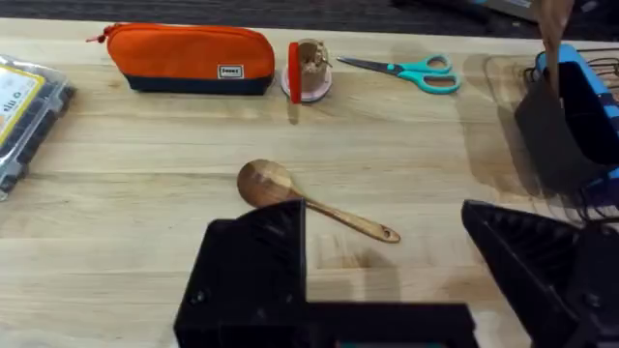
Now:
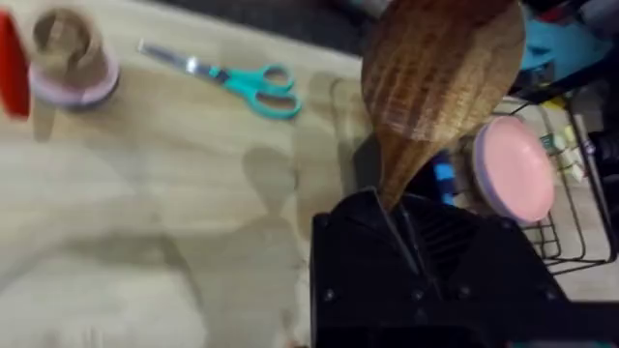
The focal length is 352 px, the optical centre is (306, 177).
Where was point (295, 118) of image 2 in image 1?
[457, 92]
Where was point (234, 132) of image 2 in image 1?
[410, 107]
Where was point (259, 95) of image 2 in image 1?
[426, 78]
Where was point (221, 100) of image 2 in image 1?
[398, 85]
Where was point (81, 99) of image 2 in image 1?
[313, 94]
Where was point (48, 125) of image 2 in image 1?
[296, 114]
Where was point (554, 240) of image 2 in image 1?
out of view
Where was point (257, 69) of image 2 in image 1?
[421, 60]
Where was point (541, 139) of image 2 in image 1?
out of view
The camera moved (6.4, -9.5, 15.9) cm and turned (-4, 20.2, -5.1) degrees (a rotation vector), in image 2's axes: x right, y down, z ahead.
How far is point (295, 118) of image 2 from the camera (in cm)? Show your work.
In image 1: (457, 92)
Lens distortion: small
With the camera's turn undone = (457, 92) rotated by (4, -20.2, 5.1) degrees = (333, 81)
Disparity in x = 333 - 295 = 38 px
Pixels from centre = 333 - 306 = 27 px
Depth = (focal length * move right - pixels from centre * move ahead) / disparity = (352 * 6.4 - 27 * 15.9) / 38 = (2252.8 - 429.3) / 38 = 1823.5 / 38 = 48.0 cm
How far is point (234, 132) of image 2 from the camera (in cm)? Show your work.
In image 1: (410, 107)
Lens distortion: small
With the camera's turn undone = (410, 107) rotated by (4, -20.2, 5.1) degrees = (290, 88)
Disparity in x = 290 - 234 = 56 px
Pixels from centre = 290 - 306 = -16 px
Depth = (focal length * move right - pixels from centre * move ahead) / disparity = (352 * 6.4 - (-16) * 15.9) / 56 = (2252.8 - (-254.4)) / 56 = 2507.2 / 56 = 44.8 cm
